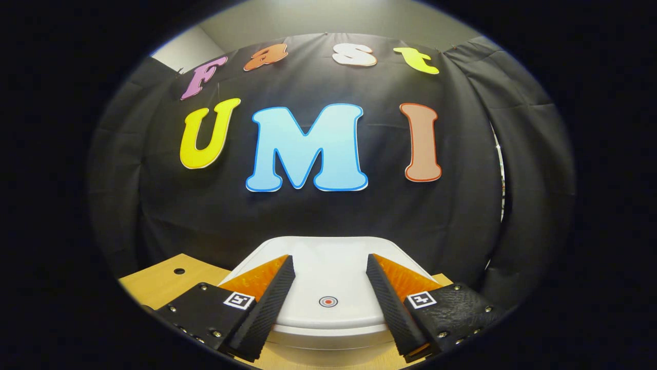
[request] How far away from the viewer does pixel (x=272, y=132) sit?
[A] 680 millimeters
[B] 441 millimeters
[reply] [B]
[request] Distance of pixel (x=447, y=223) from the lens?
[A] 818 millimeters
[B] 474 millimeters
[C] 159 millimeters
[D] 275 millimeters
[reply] [B]
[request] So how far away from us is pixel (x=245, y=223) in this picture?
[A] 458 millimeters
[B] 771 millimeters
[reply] [A]
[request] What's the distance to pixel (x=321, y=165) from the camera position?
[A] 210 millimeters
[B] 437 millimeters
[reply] [B]
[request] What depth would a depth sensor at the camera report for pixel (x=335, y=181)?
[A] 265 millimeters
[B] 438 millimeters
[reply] [B]
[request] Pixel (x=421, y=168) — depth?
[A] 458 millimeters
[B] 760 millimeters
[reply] [A]
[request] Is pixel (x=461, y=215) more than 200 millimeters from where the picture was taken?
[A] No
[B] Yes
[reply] [B]
